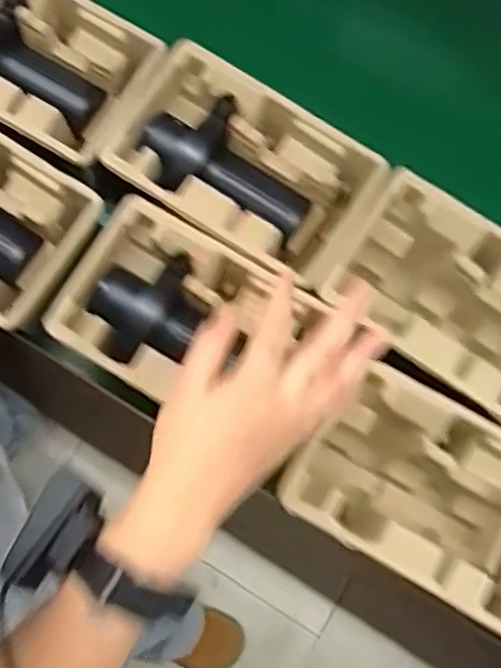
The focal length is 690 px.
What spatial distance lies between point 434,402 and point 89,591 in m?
0.338

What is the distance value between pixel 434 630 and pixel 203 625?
0.425m

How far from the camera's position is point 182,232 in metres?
0.603

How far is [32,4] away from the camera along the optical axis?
2.107ft

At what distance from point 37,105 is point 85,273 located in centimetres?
16.3

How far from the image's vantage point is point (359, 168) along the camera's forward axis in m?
0.631

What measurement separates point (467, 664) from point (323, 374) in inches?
41.90

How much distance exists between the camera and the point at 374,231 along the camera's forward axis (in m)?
0.675

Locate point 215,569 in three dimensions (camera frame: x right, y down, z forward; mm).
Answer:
(-72, 469, 1377)

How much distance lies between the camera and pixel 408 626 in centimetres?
131.6

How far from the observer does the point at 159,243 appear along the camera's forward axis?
60.2 cm

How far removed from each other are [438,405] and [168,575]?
11.95 inches

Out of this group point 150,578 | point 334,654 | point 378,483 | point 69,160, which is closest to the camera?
point 150,578

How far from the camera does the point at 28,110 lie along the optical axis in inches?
24.08

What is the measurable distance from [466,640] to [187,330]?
95.5 centimetres

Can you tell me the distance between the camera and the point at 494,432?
0.590m

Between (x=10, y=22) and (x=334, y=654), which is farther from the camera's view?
(x=334, y=654)

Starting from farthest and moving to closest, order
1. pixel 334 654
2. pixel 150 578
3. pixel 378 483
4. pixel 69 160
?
1. pixel 334 654
2. pixel 378 483
3. pixel 69 160
4. pixel 150 578

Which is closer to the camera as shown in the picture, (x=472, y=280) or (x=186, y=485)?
(x=186, y=485)

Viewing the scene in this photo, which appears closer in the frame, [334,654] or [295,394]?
[295,394]

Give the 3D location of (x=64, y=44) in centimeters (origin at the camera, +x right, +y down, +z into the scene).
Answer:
(-17.8, -27.8, 64.5)

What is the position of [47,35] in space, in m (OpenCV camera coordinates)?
(-0.193, -0.284, 0.638)

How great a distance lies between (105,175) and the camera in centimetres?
61.1
